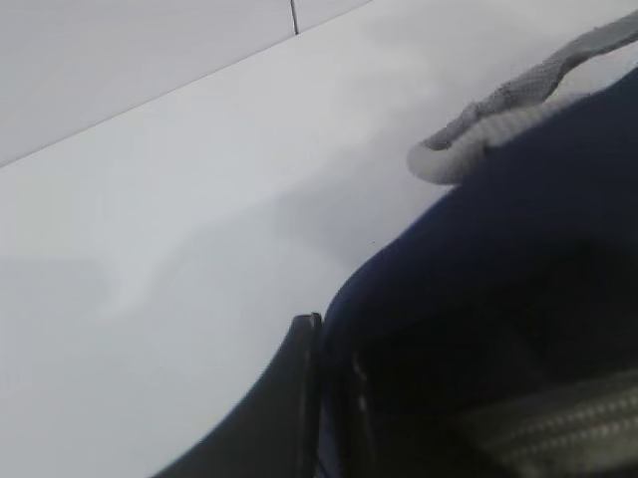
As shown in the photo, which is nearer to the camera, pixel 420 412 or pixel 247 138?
pixel 420 412

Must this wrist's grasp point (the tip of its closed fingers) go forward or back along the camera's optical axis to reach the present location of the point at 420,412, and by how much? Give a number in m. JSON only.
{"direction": "back", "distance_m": 0.038}

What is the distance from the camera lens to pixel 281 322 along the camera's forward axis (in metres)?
0.301

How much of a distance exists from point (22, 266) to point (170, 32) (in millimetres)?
222

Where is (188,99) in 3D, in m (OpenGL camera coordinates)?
(-0.120, 0.113, -0.451)

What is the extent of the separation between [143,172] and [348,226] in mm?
178

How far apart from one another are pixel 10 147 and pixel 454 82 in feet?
1.243

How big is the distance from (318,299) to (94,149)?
252 mm

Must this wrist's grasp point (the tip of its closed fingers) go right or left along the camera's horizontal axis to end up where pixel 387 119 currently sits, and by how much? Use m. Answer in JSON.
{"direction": "right", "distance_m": 0.053}

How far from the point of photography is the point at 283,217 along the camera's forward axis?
0.349m

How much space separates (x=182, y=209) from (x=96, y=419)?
0.496 ft

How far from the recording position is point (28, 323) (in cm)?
32.6

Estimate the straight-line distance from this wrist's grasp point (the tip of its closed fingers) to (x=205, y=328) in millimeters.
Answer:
202

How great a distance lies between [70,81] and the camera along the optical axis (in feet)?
1.328

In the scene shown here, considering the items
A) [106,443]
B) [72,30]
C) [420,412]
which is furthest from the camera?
[72,30]

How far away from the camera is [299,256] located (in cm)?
32.8

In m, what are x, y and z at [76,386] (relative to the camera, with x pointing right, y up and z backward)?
(-0.145, -0.098, -0.295)

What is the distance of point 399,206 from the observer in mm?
347

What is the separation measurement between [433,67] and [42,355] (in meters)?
0.373

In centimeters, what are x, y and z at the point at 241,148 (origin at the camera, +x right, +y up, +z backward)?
(-6.3, 6.0, -40.0)

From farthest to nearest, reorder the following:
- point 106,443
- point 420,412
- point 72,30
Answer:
point 72,30 → point 106,443 → point 420,412

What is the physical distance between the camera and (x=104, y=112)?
44.0 cm

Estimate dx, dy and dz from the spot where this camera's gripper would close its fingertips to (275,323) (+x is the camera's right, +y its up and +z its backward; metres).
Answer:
(-0.029, -0.030, -0.180)

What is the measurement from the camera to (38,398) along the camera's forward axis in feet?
0.963

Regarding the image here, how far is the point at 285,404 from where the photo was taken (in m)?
0.085

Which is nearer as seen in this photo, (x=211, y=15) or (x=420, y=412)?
(x=420, y=412)

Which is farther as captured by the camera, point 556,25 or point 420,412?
point 556,25
